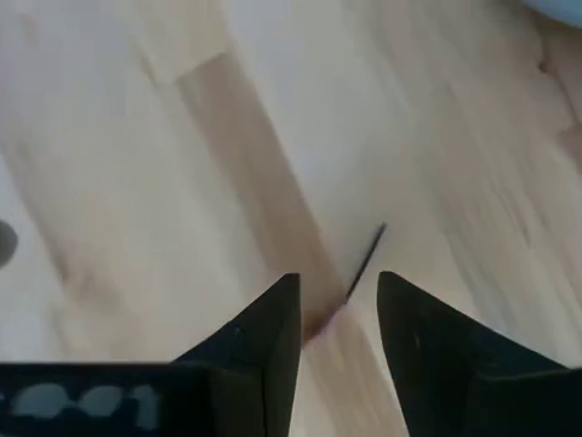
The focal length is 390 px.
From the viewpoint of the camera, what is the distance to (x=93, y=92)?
184mm

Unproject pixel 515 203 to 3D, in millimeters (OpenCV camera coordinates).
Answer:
(82, -6, 140)

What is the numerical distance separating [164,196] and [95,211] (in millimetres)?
39

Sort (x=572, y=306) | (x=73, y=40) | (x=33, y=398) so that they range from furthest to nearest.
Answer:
(x=73, y=40) > (x=572, y=306) > (x=33, y=398)

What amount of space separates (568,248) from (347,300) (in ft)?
0.28

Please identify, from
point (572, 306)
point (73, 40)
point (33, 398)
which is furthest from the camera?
point (73, 40)

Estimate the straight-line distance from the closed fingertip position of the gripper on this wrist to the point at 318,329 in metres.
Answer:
0.06

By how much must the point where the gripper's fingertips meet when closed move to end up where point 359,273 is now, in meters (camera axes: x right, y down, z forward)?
(0.013, 0.002, 0.050)

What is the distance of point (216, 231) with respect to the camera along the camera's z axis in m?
0.17

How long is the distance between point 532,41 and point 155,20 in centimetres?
14.9

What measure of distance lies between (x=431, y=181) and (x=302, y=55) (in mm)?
71

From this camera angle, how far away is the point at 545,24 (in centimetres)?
13.1

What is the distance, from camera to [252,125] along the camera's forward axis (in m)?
0.16

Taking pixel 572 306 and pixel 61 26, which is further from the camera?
pixel 61 26

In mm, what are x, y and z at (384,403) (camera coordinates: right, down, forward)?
(40, 78, 162)

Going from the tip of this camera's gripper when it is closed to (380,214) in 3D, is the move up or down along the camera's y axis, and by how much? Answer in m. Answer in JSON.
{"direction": "up", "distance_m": 0.022}

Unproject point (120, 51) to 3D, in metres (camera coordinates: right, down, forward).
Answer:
(-0.076, -0.074, 0.178)

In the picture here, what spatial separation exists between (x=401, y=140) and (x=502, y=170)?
0.04m

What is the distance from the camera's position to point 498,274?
0.14m

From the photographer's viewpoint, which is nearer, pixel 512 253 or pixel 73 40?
pixel 512 253

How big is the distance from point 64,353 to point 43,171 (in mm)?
93

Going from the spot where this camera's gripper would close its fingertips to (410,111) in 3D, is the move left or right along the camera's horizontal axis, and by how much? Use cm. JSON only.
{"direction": "right", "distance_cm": 3.0}

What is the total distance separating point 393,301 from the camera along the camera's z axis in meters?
0.09

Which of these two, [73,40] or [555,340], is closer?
[555,340]

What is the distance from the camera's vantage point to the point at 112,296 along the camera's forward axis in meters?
0.19

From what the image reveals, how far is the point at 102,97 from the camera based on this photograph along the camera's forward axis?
0.18m

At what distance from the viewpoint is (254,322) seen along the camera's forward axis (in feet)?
0.25
